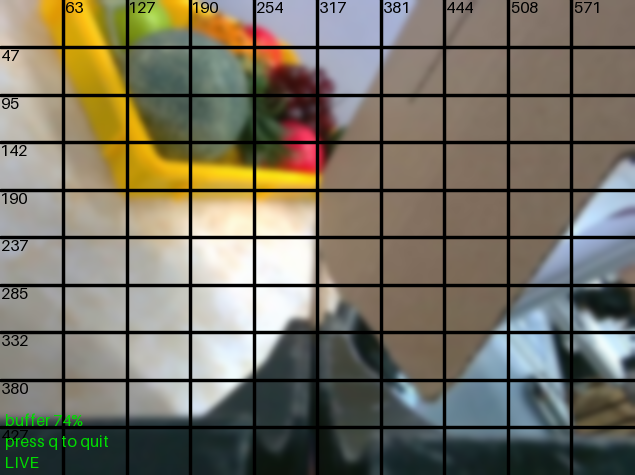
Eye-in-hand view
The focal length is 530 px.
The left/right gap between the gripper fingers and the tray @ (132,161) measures fifteen centimetres left.
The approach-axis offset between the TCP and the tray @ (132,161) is twenty-six centimetres.
